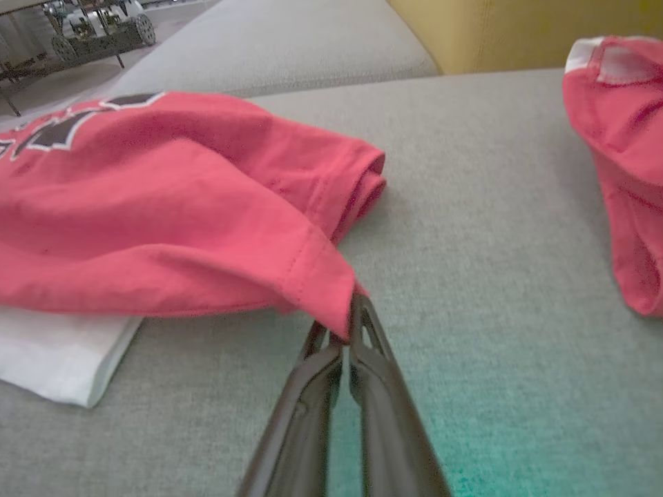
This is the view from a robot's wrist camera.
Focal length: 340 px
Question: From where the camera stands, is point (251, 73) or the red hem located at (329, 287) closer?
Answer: Of point (251, 73) and the red hem located at (329, 287), the lower depth value goes to the red hem located at (329, 287).

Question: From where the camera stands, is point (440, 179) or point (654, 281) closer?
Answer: Of point (440, 179) and point (654, 281), the lower depth value goes to point (654, 281).

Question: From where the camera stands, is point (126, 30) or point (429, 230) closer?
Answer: Of point (126, 30) and point (429, 230), the lower depth value goes to point (429, 230).

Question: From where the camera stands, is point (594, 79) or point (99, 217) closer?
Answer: Of point (594, 79) and point (99, 217), the lower depth value goes to point (99, 217).

